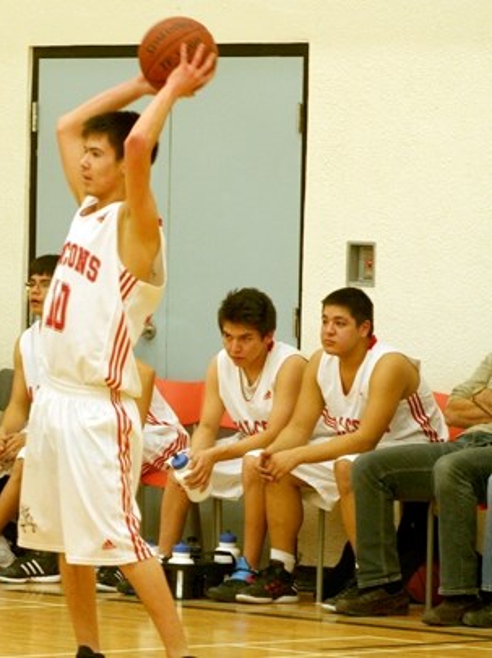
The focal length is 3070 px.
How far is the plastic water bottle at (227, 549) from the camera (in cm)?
1342.2
